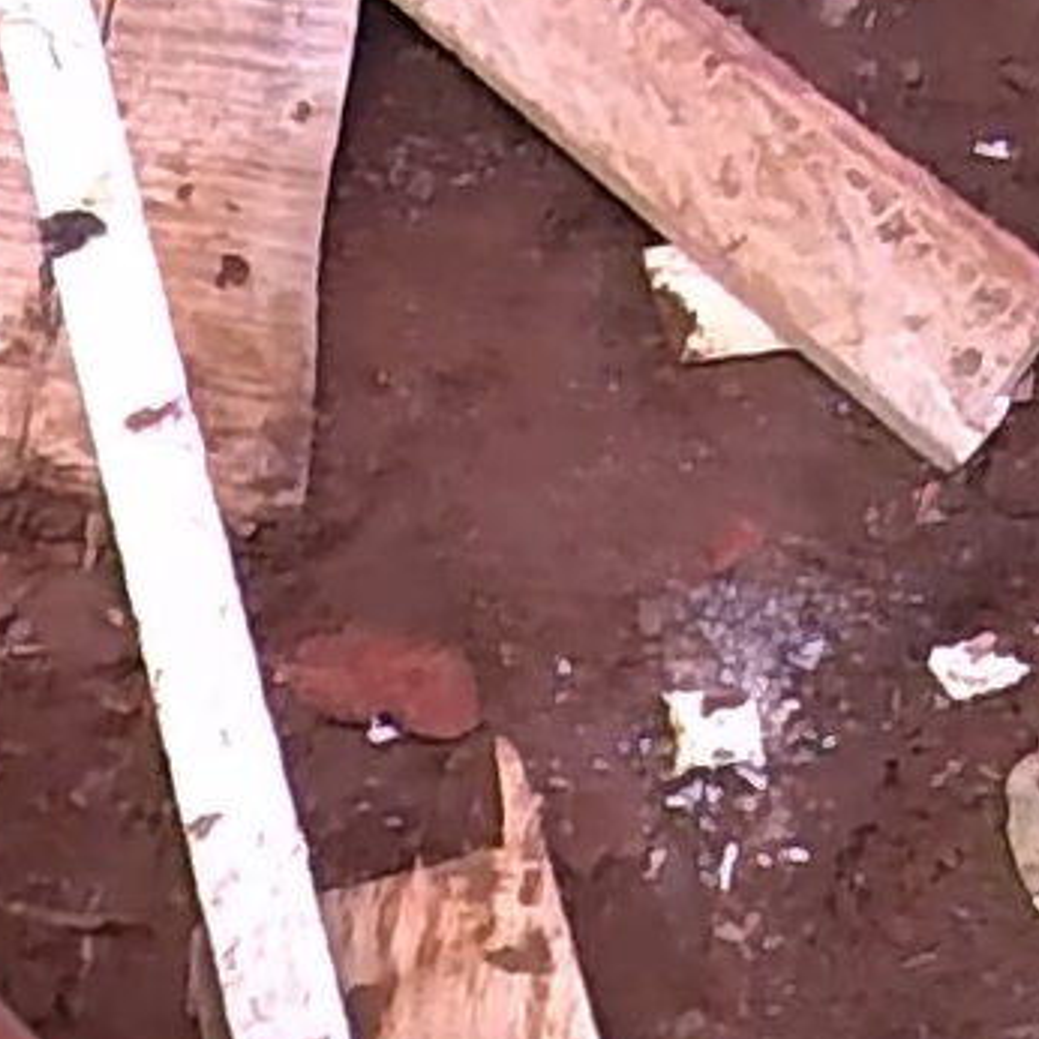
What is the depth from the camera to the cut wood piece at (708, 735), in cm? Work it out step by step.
Edge pixels: (672, 734), (766, 734)
Physical size across the line of sight ≈ 2.8 cm
Size in the image = 766 - 672 = 94 px
Focal length ≈ 1840 px
Depth = focal length · physical size / size in the image = 1840 · 2.8 / 94 = 54.8 cm
